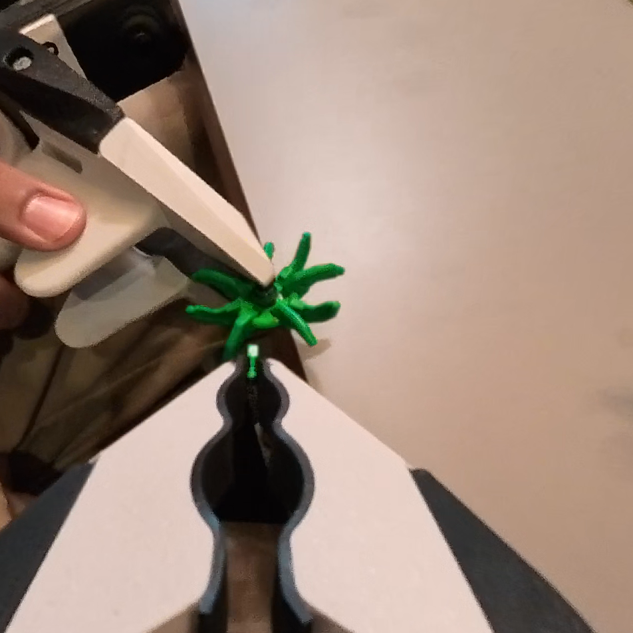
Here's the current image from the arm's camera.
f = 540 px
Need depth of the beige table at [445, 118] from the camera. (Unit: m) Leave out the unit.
0.235
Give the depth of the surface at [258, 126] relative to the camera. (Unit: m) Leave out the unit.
0.225
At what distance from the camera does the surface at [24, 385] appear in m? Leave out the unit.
0.244
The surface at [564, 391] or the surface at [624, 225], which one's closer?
surface at [564, 391]
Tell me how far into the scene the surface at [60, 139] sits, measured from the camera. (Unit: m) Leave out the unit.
0.173
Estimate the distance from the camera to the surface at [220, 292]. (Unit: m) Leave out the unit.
0.181
